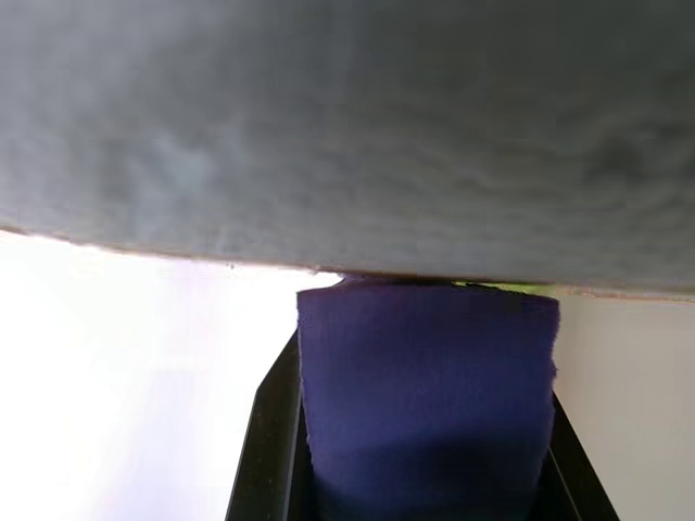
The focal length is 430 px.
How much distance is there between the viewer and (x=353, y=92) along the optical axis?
0.122ft

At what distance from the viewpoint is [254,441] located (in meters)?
0.065

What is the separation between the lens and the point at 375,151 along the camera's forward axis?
0.041 m

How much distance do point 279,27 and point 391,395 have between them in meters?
0.047

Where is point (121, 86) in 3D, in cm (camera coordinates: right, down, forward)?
(-2.1, -1.6, 3.9)

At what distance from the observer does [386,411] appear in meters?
0.060

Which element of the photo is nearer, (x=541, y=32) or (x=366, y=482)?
(x=541, y=32)

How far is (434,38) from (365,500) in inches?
2.35

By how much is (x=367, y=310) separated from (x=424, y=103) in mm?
30

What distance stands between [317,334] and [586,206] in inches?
1.42

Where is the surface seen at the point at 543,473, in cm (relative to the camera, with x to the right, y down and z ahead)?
(3.1, 3.3, 6.6)

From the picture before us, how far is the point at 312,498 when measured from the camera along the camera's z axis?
6.3cm

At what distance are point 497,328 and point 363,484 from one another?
30 mm

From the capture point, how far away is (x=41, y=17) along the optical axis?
37mm

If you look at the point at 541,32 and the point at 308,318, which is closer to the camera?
the point at 541,32

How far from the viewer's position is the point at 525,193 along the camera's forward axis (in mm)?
43

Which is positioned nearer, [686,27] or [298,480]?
[686,27]

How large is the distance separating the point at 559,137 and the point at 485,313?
2.7 centimetres

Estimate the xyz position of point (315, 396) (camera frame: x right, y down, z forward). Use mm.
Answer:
(-5, 19, 61)

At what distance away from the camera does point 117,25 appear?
0.035 meters

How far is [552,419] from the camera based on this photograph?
0.062 metres
